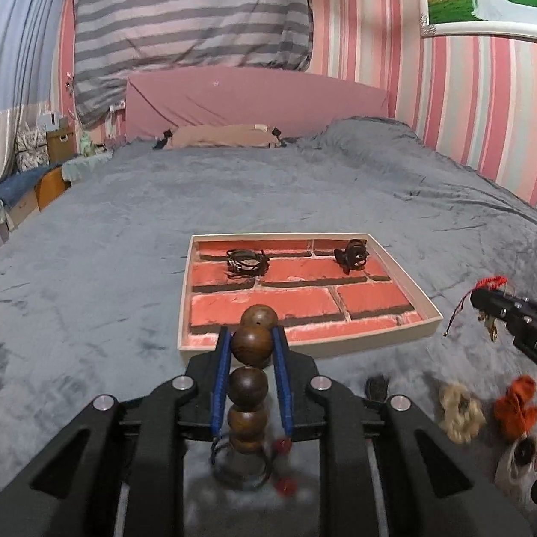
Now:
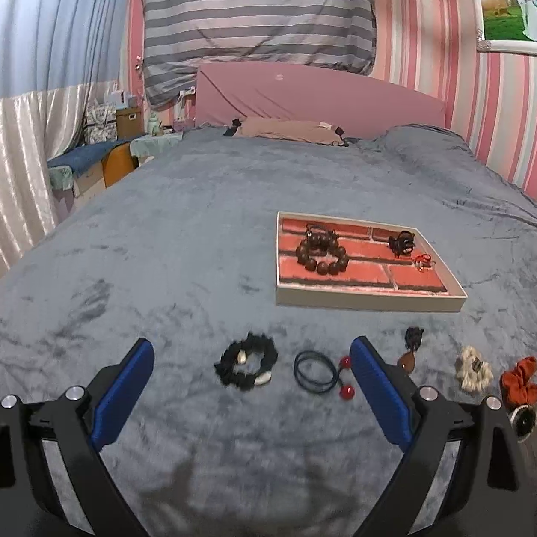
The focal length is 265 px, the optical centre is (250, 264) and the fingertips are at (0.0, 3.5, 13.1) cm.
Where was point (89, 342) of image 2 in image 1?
out of view
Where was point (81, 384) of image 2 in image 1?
out of view
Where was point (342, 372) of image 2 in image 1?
[277, 461]
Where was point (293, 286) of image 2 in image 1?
[204, 342]
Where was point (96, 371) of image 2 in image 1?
[2, 459]
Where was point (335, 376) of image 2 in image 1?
[267, 467]
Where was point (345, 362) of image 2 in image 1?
[281, 446]
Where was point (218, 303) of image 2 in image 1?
[115, 371]
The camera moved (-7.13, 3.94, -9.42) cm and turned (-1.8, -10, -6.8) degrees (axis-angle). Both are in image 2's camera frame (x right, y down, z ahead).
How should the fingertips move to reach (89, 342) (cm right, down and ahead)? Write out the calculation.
In image 1: out of view, so can't triangulate
Estimated depth ≈ 28.7 cm
Right of the camera ≈ -20.9 cm
Down from the camera ≈ 10.1 cm
Offset = (right, down, depth) − fingertips = (-20.9, 10.1, 28.7) − (0.0, 3.5, 13.1) = (-20.9, 6.6, 15.6) cm
Would closing now pinch that exact spot? no
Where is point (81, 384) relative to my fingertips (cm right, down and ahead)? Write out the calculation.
In image 1: out of view, so can't triangulate
Estimated depth ≈ 23.8 cm
Right of the camera ≈ -19.7 cm
Down from the camera ≈ 14.1 cm
Offset = (right, down, depth) − fingertips = (-19.7, 14.1, 23.8) − (0.0, 3.5, 13.1) = (-19.7, 10.6, 10.7) cm
Would closing now pinch that exact spot? no
